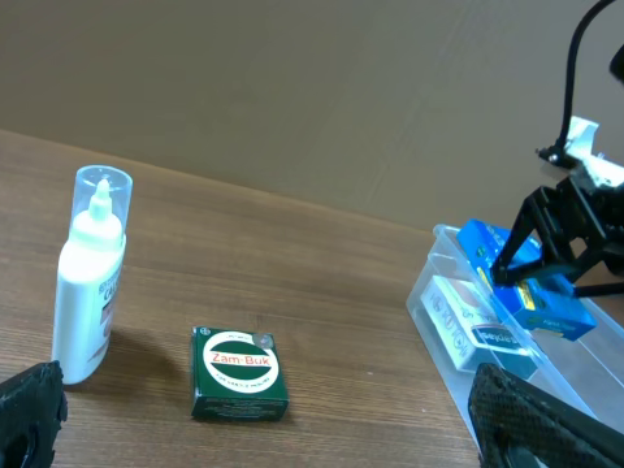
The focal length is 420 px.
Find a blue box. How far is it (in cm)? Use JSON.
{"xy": [538, 300], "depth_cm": 35.9}
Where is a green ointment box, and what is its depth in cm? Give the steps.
Position in the image: (241, 394)
Edges: (193, 373), (281, 373)
Size in the image = 281 - 193 = 88 px
True size: about 6.2 cm
Depth = focal length * true size / size in the image = 420 * 6.2 / 88 = 29.6 cm
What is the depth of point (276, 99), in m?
0.57
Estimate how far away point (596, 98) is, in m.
0.59
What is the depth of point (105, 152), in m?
0.59
